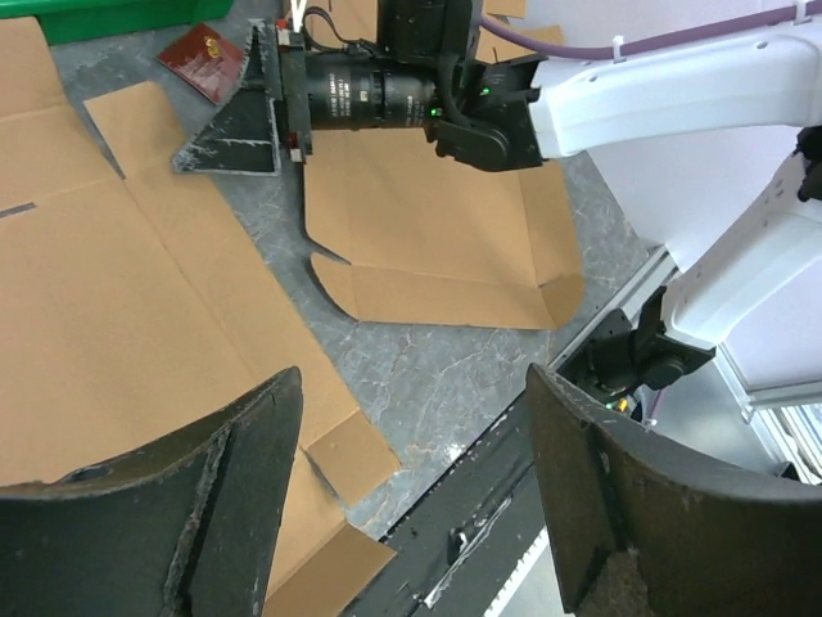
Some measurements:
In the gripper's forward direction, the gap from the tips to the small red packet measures 38.2cm.
